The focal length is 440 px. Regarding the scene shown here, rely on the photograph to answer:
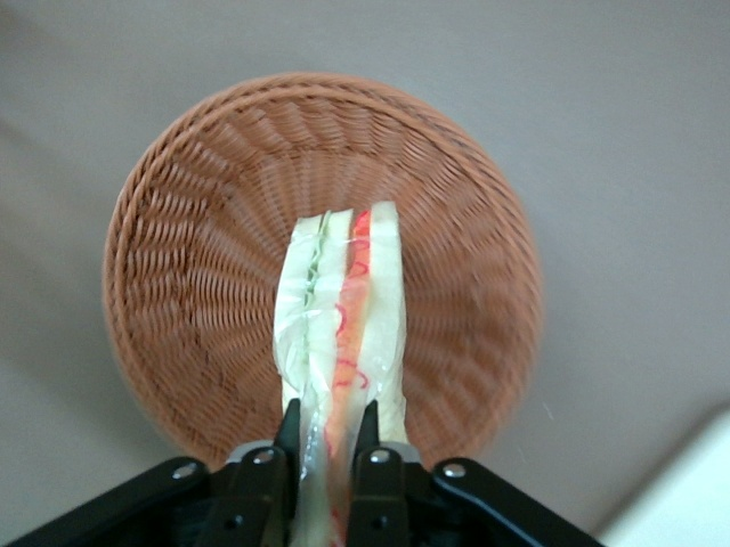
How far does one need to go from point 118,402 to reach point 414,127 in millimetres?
339

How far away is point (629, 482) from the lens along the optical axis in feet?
1.131

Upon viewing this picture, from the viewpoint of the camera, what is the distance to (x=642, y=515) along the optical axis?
34.8cm

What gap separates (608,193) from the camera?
0.994 feet

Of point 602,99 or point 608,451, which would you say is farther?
point 608,451

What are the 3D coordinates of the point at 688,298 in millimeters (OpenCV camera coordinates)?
(227, 13, 311)

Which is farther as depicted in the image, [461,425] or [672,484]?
[672,484]

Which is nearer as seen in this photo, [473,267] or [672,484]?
[473,267]

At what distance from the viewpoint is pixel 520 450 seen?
1.147 ft

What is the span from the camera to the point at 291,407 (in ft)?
0.485

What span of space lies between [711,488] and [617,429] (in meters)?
0.084

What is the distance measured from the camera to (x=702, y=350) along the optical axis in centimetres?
31.7

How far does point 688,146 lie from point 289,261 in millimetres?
282

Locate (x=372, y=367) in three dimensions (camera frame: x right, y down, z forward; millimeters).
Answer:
(1, 29, 148)

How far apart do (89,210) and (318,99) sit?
216mm

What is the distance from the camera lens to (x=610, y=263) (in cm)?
31.3

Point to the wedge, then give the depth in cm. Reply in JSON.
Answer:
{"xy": [342, 331], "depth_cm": 15.3}

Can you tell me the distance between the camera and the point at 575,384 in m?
0.334
